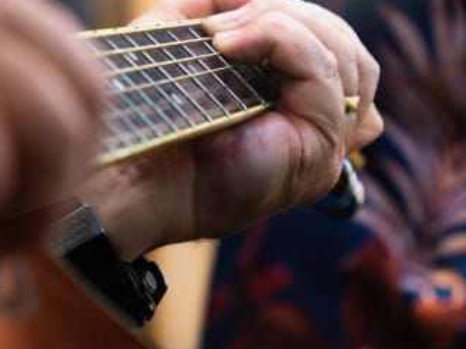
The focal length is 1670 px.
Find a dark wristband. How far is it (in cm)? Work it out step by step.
Pixel: (107, 266)
Endpoints: (58, 219), (156, 309)
Span in pixels = √((156 - 58)² + (309 - 219)²) = 133 px
True span ≈ 6.0 cm
Distance from the camera = focal length × true span / span in pixels = 1670 × 6.0 / 133 = 75.3 cm
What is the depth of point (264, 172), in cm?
72.1
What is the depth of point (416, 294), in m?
1.04
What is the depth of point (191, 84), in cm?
69.9
